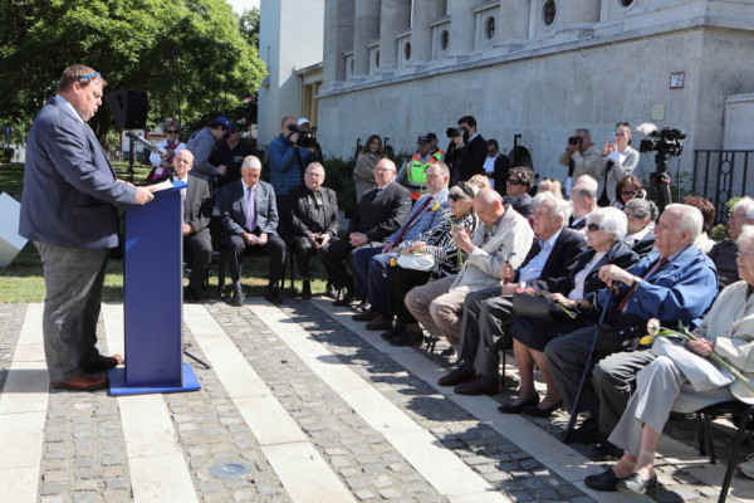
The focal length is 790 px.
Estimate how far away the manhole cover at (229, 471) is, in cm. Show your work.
Edge pixels: (208, 471), (251, 470)
True span: about 24.3 cm
Span in pixels = sqrt((251 - 208)^2 + (471 - 470)^2) = 43 px
Distance = focal length * true span / span in pixels = 790 * 24.3 / 43 = 446.4 cm
